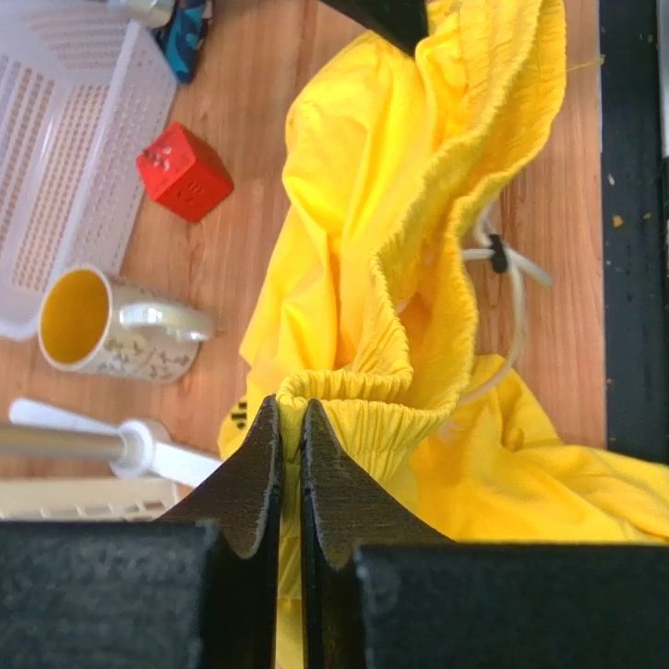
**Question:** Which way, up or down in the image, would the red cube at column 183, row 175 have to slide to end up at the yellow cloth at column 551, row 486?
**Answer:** Down.

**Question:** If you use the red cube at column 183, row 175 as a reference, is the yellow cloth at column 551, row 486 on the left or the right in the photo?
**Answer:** Right.

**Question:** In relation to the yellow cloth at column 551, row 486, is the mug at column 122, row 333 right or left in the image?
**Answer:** Left.

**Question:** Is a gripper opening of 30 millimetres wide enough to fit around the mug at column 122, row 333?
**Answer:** No.

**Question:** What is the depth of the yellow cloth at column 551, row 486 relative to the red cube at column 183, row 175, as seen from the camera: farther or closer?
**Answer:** Closer.

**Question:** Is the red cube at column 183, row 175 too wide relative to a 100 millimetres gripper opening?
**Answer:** No.

